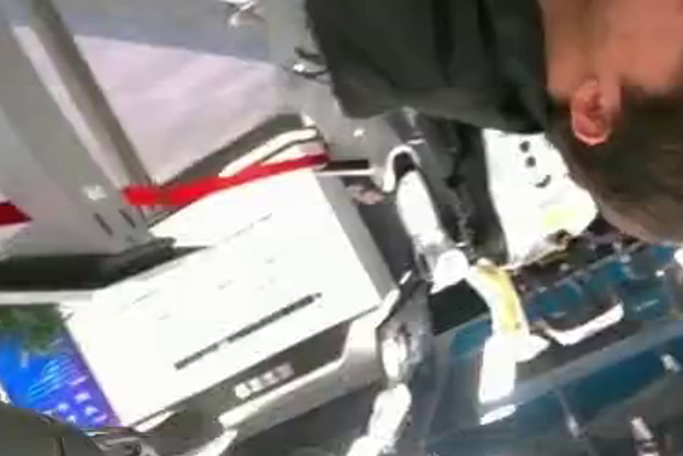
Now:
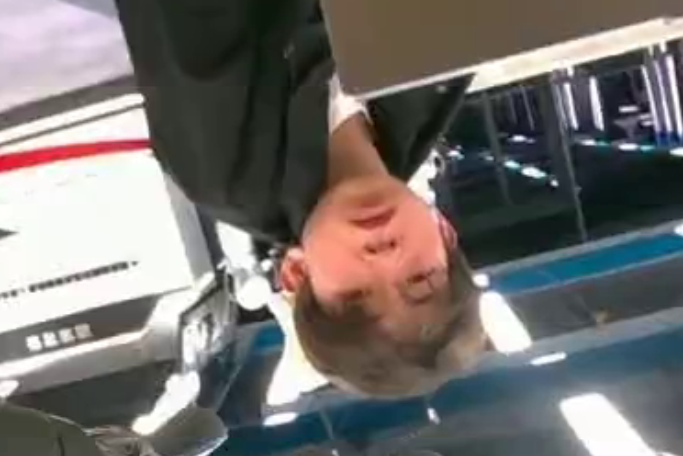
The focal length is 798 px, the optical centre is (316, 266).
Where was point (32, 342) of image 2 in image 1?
[240, 391]
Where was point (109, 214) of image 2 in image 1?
[285, 252]
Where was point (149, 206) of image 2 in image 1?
[322, 236]
